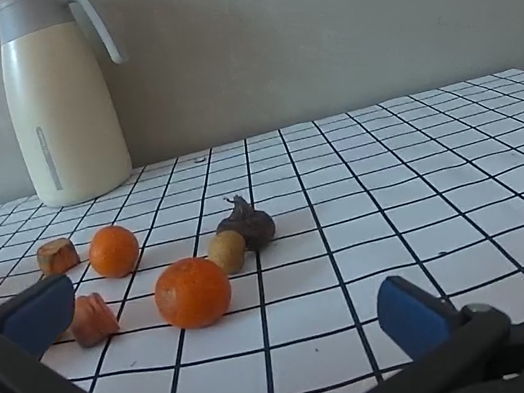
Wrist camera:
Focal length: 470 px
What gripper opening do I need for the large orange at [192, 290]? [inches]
About 1.6 in.
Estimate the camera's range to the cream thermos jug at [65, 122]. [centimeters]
I'd estimate 51.6 cm.
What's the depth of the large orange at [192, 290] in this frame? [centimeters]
Around 23.9 cm.
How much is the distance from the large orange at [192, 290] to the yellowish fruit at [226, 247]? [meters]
I'd say 0.056 m.
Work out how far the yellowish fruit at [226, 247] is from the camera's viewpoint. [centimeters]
About 29.0 cm from the camera.
